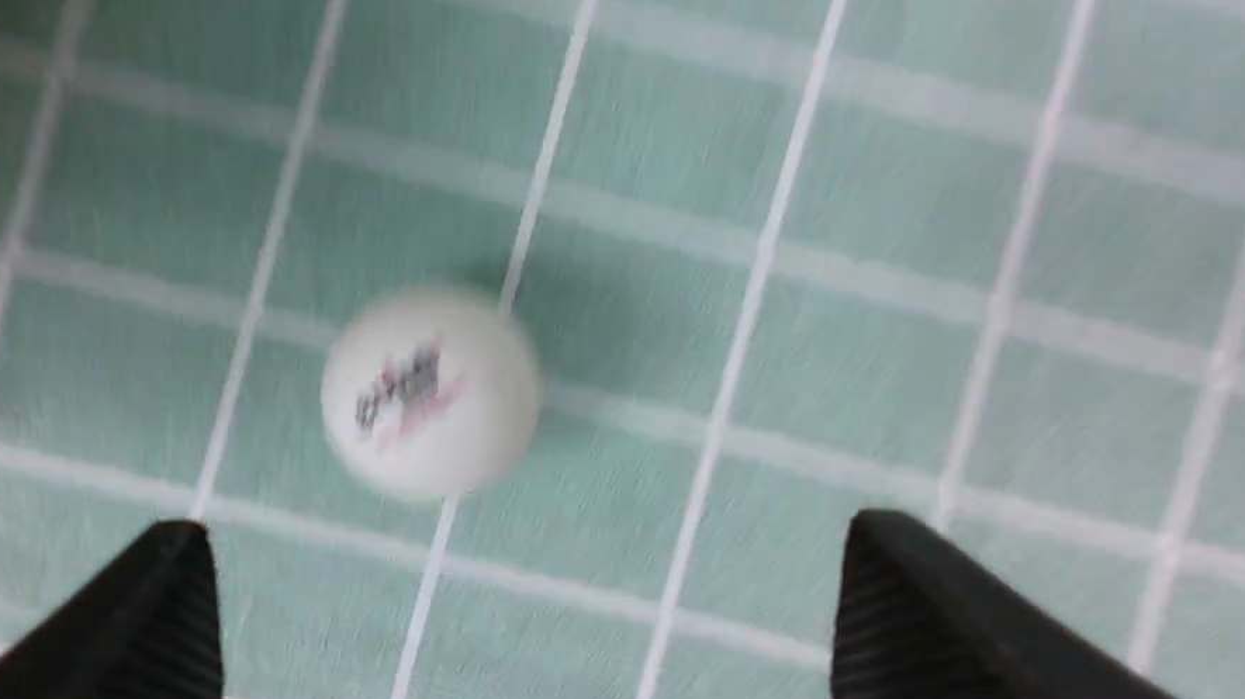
[INFO] the matte white table tennis ball near (x=431, y=379) span across: 39 millimeters
[INFO] the matte white table tennis ball near (x=431, y=379) z distance from camera: 222 millimeters
